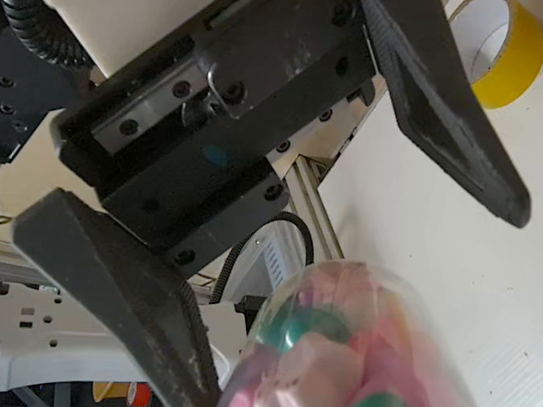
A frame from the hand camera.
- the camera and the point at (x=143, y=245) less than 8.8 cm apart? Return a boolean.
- False
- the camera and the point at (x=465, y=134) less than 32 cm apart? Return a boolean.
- True
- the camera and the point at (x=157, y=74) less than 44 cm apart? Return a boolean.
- True
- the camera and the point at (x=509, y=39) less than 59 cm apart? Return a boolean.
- True
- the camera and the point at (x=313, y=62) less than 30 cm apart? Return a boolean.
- True
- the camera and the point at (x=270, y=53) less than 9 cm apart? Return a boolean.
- False
